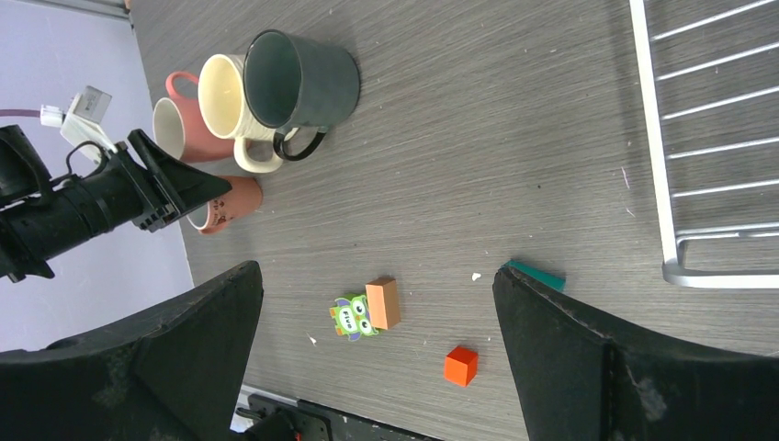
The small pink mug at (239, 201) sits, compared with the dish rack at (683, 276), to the left in the photo.
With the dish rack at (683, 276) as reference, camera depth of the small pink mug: farther.
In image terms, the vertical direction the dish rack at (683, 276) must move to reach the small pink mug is up.
